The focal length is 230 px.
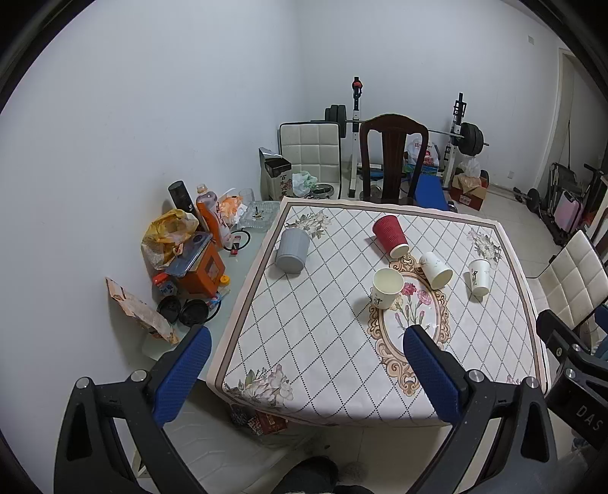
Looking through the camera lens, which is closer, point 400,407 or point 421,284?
point 400,407

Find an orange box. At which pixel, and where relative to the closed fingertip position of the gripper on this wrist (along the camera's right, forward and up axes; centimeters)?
(201, 272), offset (-26.6, 42.5, -0.2)

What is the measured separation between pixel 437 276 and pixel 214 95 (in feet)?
3.251

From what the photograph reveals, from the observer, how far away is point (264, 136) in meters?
1.216

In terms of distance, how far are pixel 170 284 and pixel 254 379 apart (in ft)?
1.193

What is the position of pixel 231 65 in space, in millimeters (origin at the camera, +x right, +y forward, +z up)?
(-329, 737, 858)

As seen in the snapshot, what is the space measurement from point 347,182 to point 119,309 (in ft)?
7.346

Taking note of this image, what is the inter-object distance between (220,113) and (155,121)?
0.358 metres

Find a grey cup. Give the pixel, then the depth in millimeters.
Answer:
(292, 252), 599 millimeters

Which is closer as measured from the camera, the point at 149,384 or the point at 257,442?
the point at 149,384

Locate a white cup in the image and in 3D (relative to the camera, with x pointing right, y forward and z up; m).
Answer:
[436, 269], at (0.331, 0.529, -0.031)

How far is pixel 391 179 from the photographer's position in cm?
130.1

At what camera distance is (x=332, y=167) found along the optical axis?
57.68 inches

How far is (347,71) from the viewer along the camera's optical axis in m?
1.660

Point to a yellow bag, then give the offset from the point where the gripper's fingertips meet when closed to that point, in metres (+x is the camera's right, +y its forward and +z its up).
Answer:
(169, 231), offset (-0.383, 0.445, 0.108)

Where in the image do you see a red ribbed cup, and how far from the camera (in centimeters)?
[390,236], 62.3 centimeters

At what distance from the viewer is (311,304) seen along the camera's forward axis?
57.4 centimetres

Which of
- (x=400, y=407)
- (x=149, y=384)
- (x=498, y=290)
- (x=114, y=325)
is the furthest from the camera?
(x=498, y=290)

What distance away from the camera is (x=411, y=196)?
1.392m

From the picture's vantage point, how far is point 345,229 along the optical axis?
74.9 cm

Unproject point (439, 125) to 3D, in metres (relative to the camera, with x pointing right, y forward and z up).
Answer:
(1.378, 1.833, 1.366)

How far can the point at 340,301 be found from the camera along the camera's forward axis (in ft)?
1.877
